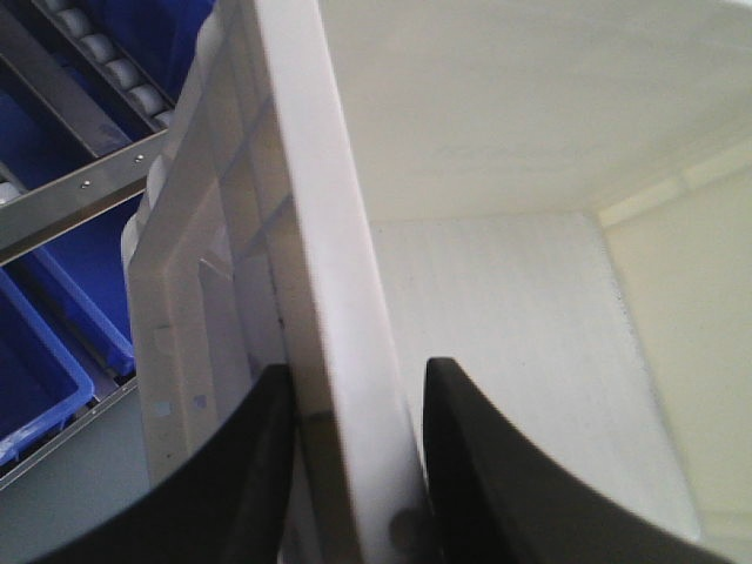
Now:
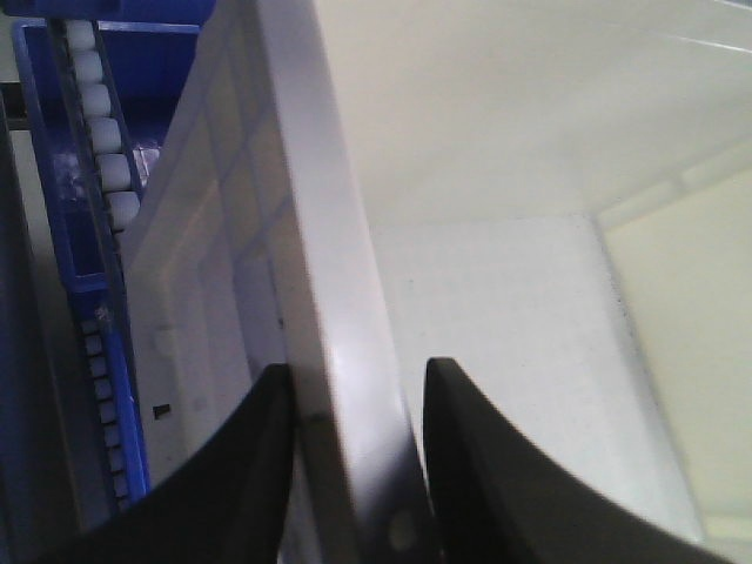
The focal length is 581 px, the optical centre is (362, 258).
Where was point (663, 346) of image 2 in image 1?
[664, 344]
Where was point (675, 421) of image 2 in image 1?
[675, 420]
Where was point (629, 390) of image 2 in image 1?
[629, 389]
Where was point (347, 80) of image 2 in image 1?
[346, 78]
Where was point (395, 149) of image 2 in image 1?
[395, 147]
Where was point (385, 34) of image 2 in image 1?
[385, 32]
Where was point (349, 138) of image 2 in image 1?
[349, 136]
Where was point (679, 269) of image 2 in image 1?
[681, 268]
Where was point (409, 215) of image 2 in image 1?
[409, 213]
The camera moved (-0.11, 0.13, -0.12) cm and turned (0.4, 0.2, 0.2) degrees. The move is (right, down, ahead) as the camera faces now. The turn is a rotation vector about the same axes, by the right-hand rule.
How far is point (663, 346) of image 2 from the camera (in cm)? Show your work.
Match in image 1: (664, 344)
Lens distortion: small
With the camera's turn undone = (664, 344) rotated by (-0.4, -0.2, -0.2) degrees = (662, 347)
Shift in x = 662 - 663 = -1 px, too small to triangulate
Depth by eye: about 43.5 cm
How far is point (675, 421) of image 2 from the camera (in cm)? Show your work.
Match in image 1: (675, 420)
Lens distortion: small
With the camera's turn undone = (675, 420) rotated by (-0.4, -0.2, -0.2) degrees = (674, 423)
Shift in y = 423 - 421 = 2 px, too small to triangulate
Depth by eye: about 43.2 cm
